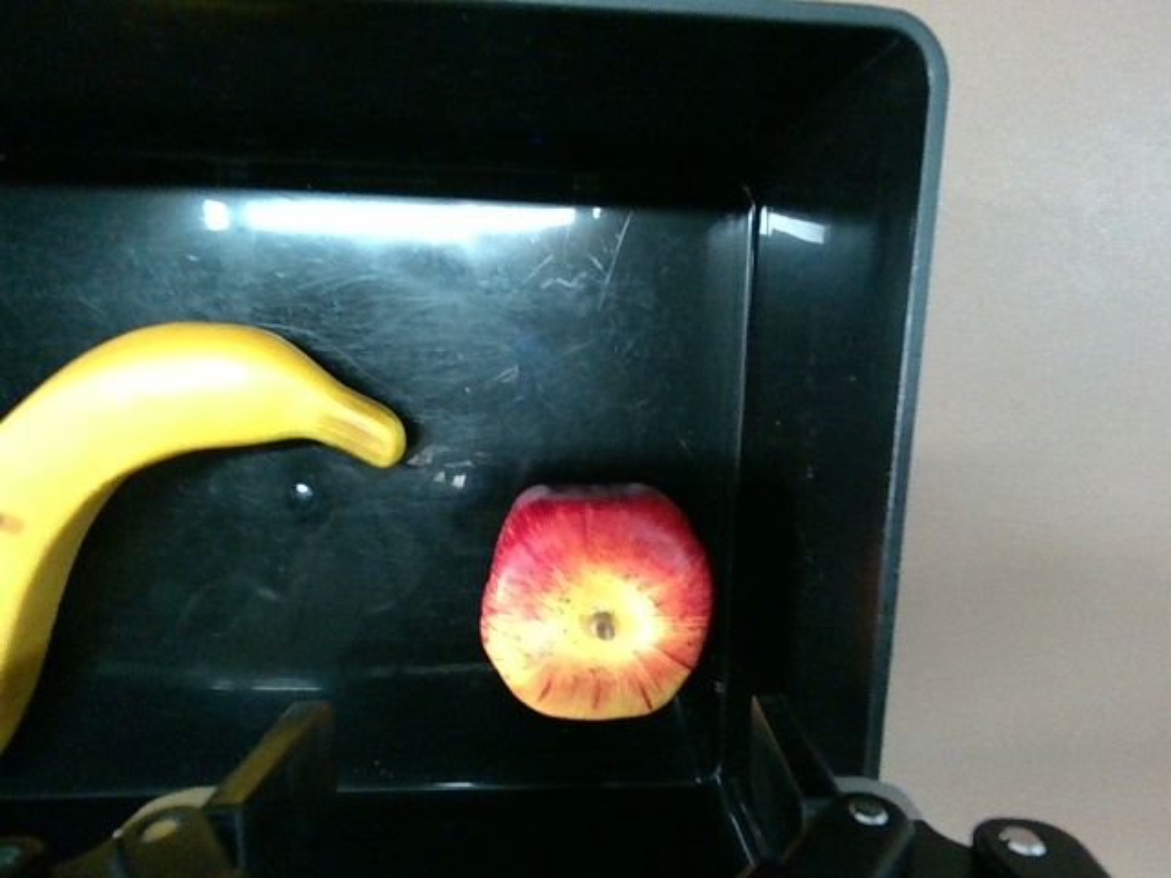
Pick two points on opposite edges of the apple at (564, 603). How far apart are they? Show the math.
Physical span ≈ 6.2 cm
Edge pixels: (482, 603), (712, 603)
Apparent span = 712 − 482 = 230 px
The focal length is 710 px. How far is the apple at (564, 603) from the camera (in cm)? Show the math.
Distance = focal length × physical span / apparent span = 710 × 6.2 / 230 = 19.1 cm
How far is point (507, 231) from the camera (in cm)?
23.0
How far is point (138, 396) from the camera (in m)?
0.197
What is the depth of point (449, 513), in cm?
24.4
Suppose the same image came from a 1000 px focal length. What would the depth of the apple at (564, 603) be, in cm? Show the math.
Distance = focal length × physical span / apparent span = 1000 × 6.2 / 230 = 27.0 cm
